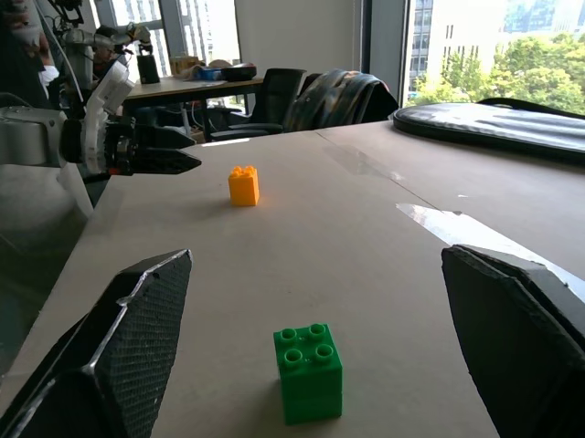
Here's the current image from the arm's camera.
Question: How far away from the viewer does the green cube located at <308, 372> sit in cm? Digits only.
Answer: 17.6

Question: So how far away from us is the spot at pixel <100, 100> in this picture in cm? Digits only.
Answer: 36.7

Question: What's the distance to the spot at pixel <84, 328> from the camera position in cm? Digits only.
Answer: 6.4

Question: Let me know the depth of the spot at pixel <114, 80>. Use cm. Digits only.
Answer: 36.3

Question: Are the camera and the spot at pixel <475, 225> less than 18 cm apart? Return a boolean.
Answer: false

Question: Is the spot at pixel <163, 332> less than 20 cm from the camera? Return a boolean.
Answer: true

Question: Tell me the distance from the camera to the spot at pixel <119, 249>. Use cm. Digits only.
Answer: 37.1

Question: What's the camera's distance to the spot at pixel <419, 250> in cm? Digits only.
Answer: 32.3

